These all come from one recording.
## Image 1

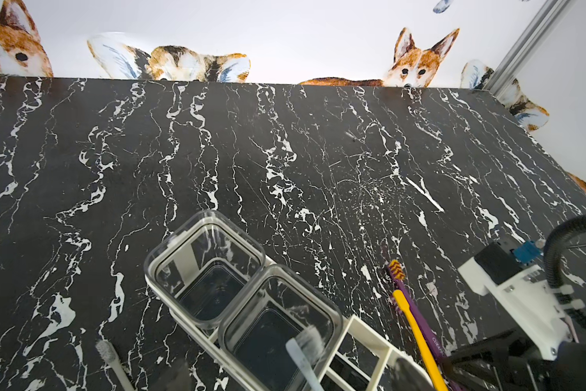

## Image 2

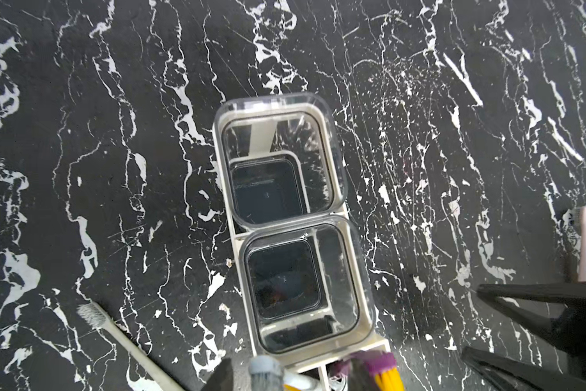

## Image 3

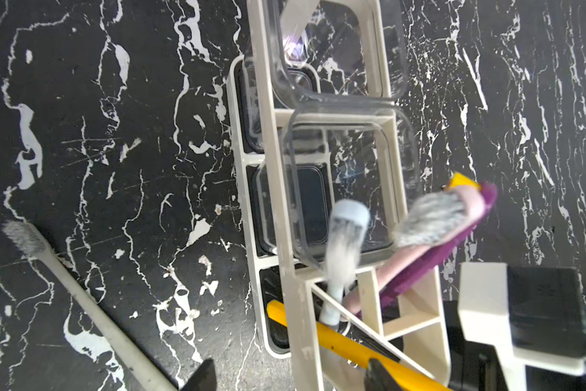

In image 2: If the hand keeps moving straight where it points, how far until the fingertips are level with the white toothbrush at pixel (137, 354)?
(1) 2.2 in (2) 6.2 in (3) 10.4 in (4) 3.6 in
4
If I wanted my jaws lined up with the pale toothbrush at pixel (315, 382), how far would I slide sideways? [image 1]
0.6 in to the right
